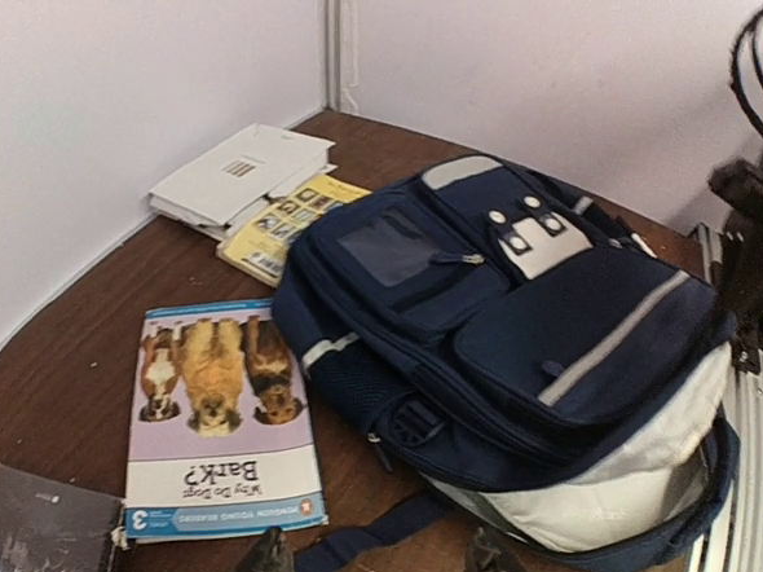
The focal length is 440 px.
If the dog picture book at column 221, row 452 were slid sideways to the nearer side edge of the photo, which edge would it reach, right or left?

Left

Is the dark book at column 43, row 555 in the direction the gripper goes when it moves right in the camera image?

No

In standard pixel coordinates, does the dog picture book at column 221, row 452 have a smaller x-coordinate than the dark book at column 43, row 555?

No

